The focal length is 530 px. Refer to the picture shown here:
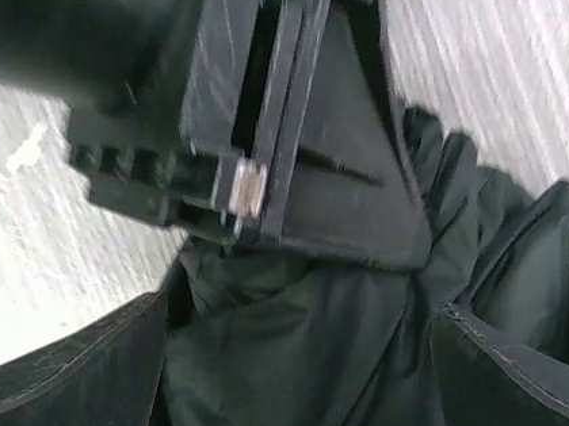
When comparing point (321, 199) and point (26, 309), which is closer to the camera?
point (321, 199)

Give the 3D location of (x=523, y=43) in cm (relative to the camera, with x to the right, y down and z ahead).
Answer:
(10.6, -7.5, 23.4)

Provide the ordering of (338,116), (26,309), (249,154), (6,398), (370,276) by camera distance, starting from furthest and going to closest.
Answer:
(26,309)
(370,276)
(338,116)
(249,154)
(6,398)

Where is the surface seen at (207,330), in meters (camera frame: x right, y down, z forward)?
(-0.026, 0.039, 0.176)

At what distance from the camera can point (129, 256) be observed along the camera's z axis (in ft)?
0.72

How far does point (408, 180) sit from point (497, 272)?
0.07 metres

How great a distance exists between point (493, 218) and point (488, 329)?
0.10 metres

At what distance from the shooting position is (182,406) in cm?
17.7

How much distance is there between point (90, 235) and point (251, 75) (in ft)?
0.47

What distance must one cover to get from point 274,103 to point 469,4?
0.560 ft

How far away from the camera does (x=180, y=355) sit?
17.7cm

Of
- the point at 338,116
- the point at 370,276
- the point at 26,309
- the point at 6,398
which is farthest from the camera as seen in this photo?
the point at 26,309

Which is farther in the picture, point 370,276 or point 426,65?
point 426,65

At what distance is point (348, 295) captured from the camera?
0.17 meters

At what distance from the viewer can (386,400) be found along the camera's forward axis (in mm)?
173

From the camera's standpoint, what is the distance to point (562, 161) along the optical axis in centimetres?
23.3

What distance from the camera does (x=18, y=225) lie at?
21.9 centimetres

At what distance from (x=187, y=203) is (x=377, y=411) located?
0.11 meters

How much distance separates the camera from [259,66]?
10.3 cm

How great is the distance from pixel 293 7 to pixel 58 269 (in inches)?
6.38

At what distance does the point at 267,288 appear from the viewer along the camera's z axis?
0.562 feet

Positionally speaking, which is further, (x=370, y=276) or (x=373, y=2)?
(x=370, y=276)

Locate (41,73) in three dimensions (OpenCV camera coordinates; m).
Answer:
(-0.044, -0.025, 0.098)
